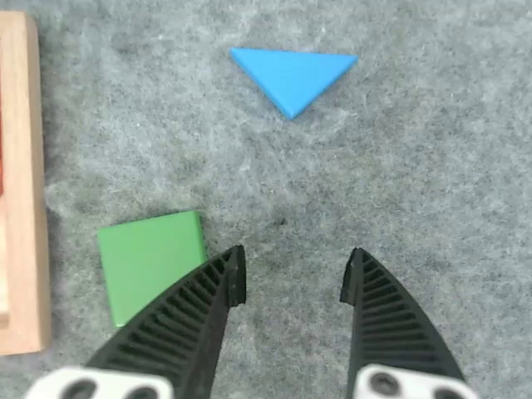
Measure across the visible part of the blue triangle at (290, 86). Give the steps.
True size ≈ 2.5 cm
Endpoints: (289, 118), (293, 52)
Apparent size = √((293 − 289)² + (118 − 52)²) = 66 px
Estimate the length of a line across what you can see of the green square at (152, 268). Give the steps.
True size ≈ 3.6 cm
Endpoints: (104, 278), (205, 258)
Apparent size = √((205 − 104)² + (278 − 258)²) = 103 px
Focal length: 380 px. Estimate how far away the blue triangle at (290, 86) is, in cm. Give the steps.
Distance = focal length × true size ÷ apparent size = 380 × 2.5 ÷ 66 = 14.4 cm
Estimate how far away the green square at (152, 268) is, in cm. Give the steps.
Distance = focal length × true size ÷ apparent size = 380 × 3.6 ÷ 103 = 13.3 cm
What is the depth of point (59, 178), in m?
0.145
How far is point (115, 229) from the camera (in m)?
0.134
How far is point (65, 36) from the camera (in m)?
0.146
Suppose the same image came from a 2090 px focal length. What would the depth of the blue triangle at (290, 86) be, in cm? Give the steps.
Distance = focal length × true size ÷ apparent size = 2090 × 2.5 ÷ 66 = 79.2 cm
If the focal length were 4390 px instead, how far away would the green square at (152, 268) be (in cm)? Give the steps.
Distance = focal length × true size ÷ apparent size = 4390 × 3.6 ÷ 103 = 153.4 cm
